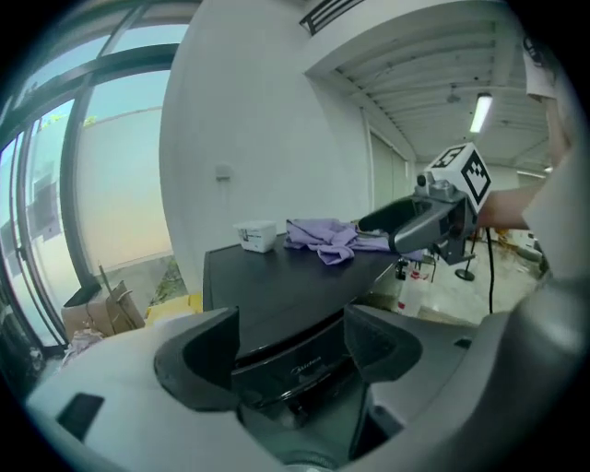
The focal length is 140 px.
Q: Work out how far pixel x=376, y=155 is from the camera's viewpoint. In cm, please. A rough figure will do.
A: 226
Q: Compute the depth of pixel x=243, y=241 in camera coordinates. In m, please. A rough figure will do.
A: 0.47
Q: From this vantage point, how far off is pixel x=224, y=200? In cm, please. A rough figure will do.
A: 82
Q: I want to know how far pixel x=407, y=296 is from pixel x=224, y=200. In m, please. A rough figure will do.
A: 1.54
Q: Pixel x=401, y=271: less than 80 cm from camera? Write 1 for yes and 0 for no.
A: 1
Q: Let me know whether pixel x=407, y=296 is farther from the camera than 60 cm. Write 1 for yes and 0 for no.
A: 1
